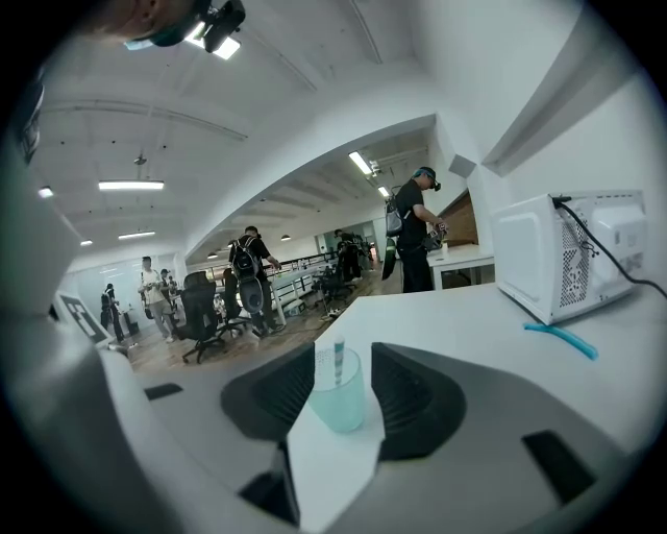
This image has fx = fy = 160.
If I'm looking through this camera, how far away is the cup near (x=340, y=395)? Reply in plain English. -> The estimated depth of the cup near (x=340, y=395) from the camera is 0.4 feet.
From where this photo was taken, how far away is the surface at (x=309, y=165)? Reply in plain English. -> In camera coordinates, the surface at (x=309, y=165) has a depth of 5.8 feet.
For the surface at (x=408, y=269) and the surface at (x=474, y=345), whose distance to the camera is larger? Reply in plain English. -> Measured from the camera, the farther of the surface at (x=408, y=269) and the surface at (x=474, y=345) is the surface at (x=408, y=269).
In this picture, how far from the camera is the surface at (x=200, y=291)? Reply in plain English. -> The range from the camera to the surface at (x=200, y=291) is 4.9 feet.
